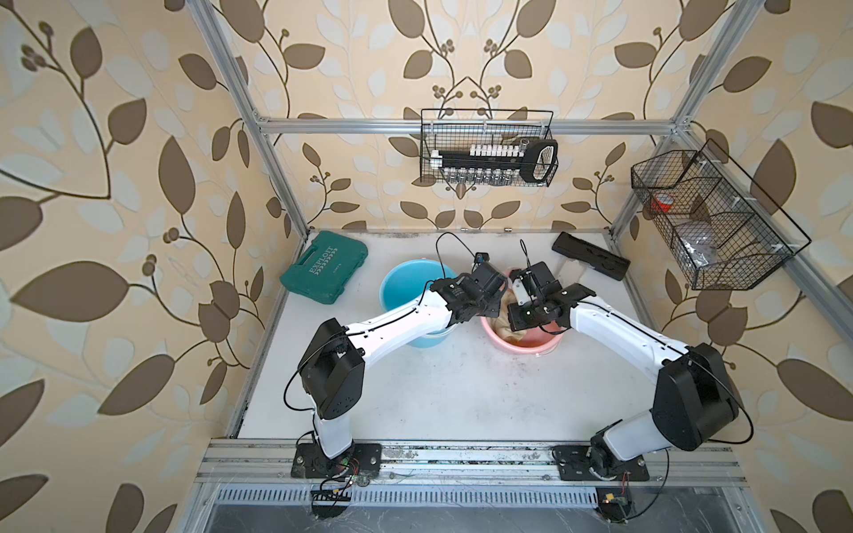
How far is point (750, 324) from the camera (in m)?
0.736
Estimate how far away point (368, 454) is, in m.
0.755
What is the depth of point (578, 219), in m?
1.225
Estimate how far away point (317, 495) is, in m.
0.735
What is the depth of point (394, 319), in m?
0.516
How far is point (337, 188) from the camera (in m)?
1.113
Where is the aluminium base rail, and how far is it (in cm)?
(217, 461), 76.7 cm
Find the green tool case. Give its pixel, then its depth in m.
(323, 270), 1.044 m
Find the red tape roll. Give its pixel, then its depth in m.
(662, 204), 0.823 m
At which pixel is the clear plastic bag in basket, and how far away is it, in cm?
(702, 249), 73.6 cm
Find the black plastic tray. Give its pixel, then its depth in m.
(615, 266), 1.093 m
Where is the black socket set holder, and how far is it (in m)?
(532, 161), 0.846 m
